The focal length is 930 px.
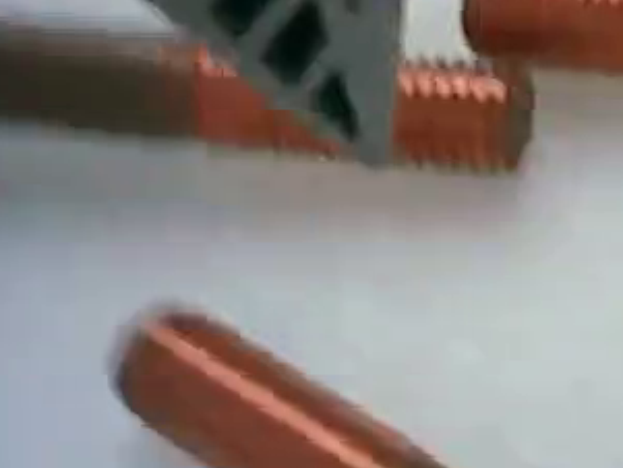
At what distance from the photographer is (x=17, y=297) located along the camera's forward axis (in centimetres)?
19.3

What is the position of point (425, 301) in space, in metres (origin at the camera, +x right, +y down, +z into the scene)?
(0.022, 0.013, 0.181)

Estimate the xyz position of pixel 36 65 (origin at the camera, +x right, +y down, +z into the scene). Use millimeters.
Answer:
(-41, -25, 152)

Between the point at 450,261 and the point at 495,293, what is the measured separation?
0.43 inches

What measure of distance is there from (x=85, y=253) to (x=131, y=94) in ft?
0.15

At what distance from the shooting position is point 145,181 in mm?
180

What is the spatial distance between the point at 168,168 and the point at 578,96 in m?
0.08

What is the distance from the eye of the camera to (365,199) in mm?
175

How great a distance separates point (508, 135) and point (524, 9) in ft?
0.06

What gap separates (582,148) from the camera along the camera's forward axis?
0.17 meters

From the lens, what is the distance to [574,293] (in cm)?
17.6

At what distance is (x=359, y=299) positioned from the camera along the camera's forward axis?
18.3 centimetres

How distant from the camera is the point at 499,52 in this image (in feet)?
0.49

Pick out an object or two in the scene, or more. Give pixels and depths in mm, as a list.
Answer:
- bolt (27,77): 153 mm

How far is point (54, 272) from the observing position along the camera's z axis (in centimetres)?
19.0
